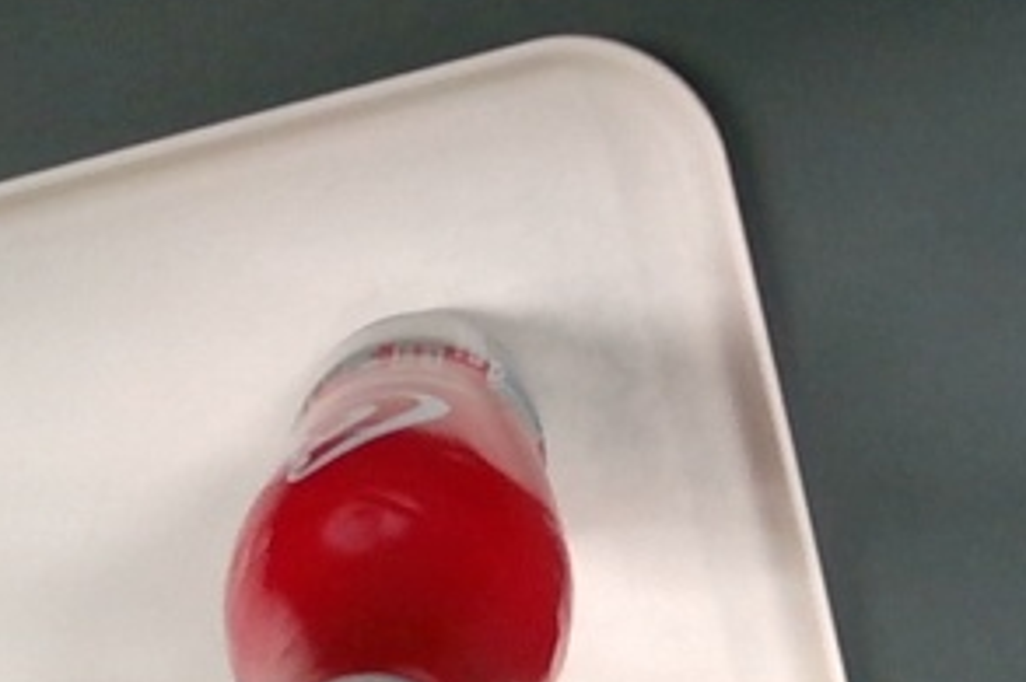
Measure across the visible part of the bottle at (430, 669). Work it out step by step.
True size ~ 4.4 cm
Edge pixels: (232, 667), (554, 671)
Apparent size = sqrt((554 - 232)**2 + (671 - 667)**2) = 322 px
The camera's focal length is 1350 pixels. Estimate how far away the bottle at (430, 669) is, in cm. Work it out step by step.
Depth = focal length * true size / apparent size = 1350 * 4.4 / 322 = 18.4 cm
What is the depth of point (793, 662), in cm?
30.9
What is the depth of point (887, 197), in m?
0.30
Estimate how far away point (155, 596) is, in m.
0.32
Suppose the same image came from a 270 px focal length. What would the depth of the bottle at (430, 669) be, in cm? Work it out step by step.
Depth = focal length * true size / apparent size = 270 * 4.4 / 322 = 3.7 cm
